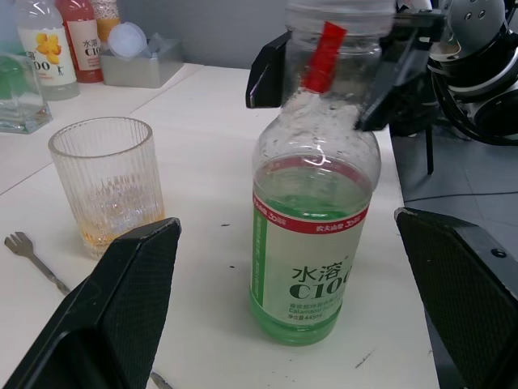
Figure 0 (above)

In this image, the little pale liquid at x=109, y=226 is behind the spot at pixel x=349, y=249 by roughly 0.062 m.
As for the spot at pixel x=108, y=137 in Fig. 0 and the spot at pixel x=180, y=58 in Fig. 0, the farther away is the spot at pixel x=180, y=58 in Fig. 0.
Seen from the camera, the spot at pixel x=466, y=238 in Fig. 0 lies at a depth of 0.071 m.
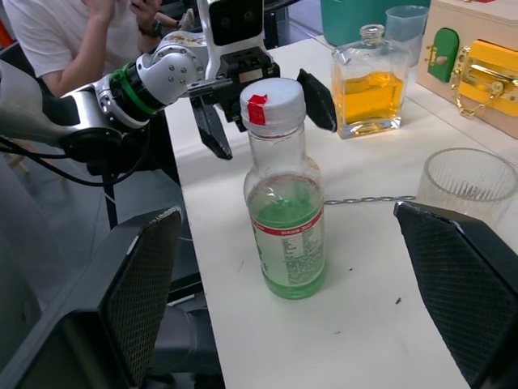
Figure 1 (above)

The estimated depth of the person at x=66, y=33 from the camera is 0.894 m.
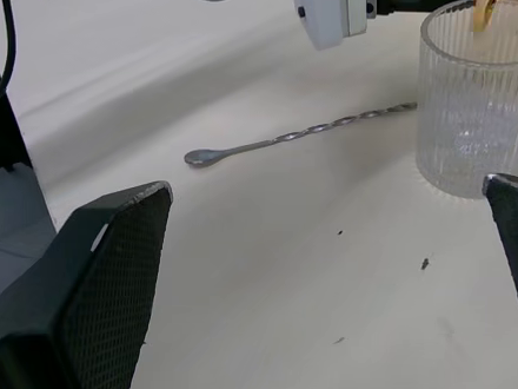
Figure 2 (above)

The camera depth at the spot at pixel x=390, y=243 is 0.261 m.
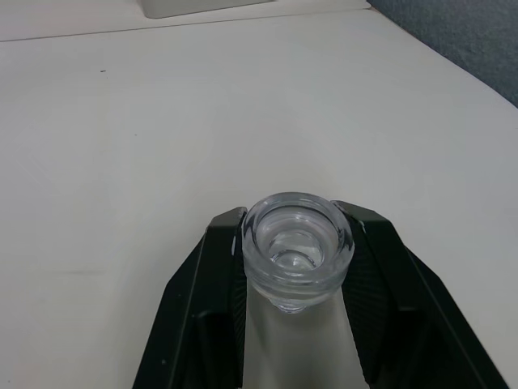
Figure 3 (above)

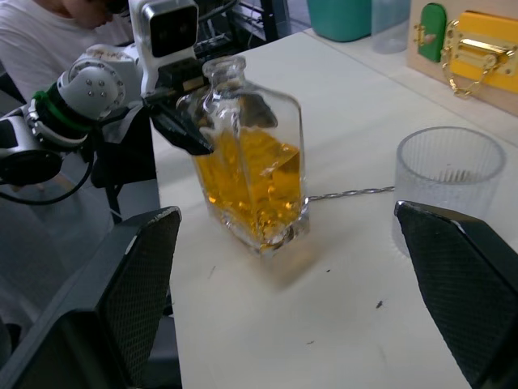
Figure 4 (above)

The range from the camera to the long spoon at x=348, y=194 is 0.347 m.
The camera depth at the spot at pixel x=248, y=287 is 0.291 m.
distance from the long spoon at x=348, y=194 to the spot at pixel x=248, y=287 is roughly 0.148 m
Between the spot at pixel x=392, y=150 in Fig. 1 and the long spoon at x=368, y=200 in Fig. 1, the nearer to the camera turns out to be the long spoon at x=368, y=200 in Fig. 1.
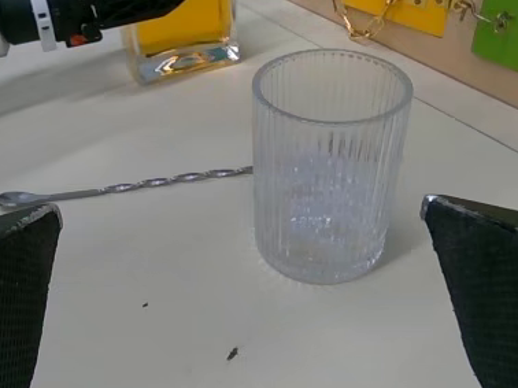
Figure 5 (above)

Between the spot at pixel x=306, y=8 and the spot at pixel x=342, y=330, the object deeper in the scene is the spot at pixel x=306, y=8.
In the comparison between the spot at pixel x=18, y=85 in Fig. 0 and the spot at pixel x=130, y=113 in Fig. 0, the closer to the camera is the spot at pixel x=18, y=85 in Fig. 0.
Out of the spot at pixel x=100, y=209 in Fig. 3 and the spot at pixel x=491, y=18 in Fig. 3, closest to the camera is the spot at pixel x=100, y=209 in Fig. 3.
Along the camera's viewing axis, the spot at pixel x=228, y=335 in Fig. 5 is 0.250 m out.
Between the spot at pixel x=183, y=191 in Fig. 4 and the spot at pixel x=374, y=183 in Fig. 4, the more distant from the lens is the spot at pixel x=183, y=191 in Fig. 4.
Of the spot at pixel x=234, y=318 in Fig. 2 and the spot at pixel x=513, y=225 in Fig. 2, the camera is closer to the spot at pixel x=513, y=225 in Fig. 2.
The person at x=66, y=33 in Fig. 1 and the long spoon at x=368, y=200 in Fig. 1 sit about 0.970 m from each other.
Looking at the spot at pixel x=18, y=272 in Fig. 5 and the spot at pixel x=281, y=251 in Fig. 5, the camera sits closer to the spot at pixel x=18, y=272 in Fig. 5.
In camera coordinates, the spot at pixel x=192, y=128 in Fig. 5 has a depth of 0.383 m.
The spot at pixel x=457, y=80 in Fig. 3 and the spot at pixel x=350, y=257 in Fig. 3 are 0.190 m apart.
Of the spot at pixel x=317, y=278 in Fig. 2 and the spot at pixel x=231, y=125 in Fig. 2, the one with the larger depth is the spot at pixel x=231, y=125 in Fig. 2.
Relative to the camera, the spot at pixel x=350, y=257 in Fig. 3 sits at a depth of 0.074 m.
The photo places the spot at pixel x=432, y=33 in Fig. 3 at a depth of 0.260 m.
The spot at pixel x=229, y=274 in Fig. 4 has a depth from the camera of 0.305 m.
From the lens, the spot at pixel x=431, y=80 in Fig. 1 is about 0.511 m away.
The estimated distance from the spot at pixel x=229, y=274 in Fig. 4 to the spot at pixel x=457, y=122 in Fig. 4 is 0.333 m.
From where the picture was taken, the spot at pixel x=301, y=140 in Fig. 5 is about 0.227 m away.
